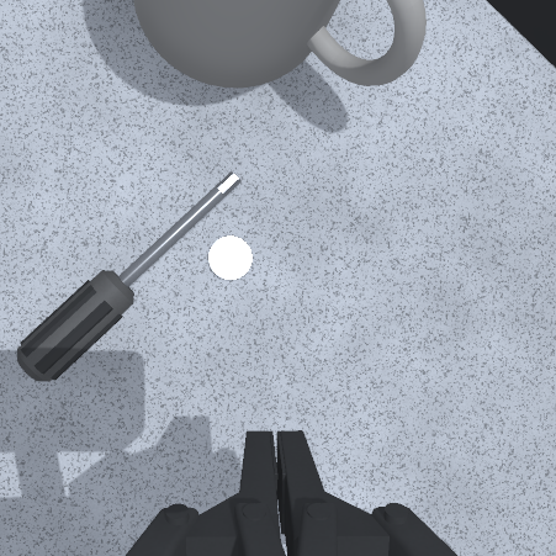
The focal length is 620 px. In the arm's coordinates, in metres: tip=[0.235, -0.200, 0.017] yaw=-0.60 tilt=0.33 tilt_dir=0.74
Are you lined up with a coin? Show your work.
Coin: at (229, 258)
Going straight down, the gripper lands at: (236, 389)
Gap right in the picture ≈ -0.003 m
Gap up in the picture ≈ 0.057 m
Picture right, in the arm's axes = (cos(yaw), sin(yaw)) = (cos(-0.60), sin(-0.60)) = (0.825, -0.565)
Picture up, in the arm's axes = (-sin(yaw), cos(yaw)) = (0.565, 0.825)
Move = gap right × picture right + gap up × picture up = -0.003 × (0.825, -0.565) + 0.057 × (0.565, 0.825) = (0.030, 0.049) m
Goal = tip + move = (0.235, -0.200) + (0.030, 0.049) = (0.265, -0.151) m
Length of the move = √(0.030² + 0.049²) = 0.057 m
Lined up (within 0.02 m)? 0.057 ≥ 0.02, so no
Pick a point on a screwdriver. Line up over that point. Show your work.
Screwdriver: at (101, 301)
Going straight down, the gripper lands at: (236, 389)
Gap right in the picture ≈ -0.056 m
Gap up in the picture ≈ 0.039 m
Picture right, in the arm's axes = (cos(yaw), sin(yaw)) = (cos(-0.60), sin(-0.60)) = (0.825, -0.565)
Picture up, in the arm's axes = (-sin(yaw), cos(yaw)) = (0.565, 0.825)
Move = gap right × picture right + gap up × picture up = -0.056 × (0.825, -0.565) + 0.039 × (0.565, 0.825) = (-0.024, 0.064) m
Goal = tip + move = (0.235, -0.200) + (-0.024, 0.064) = (0.211, -0.136) m
Length of the move = √((-0.024)² + 0.064²) = 0.068 m
Lined up before moving (within 0.02 m)? 0.068 ≥ 0.02, so no
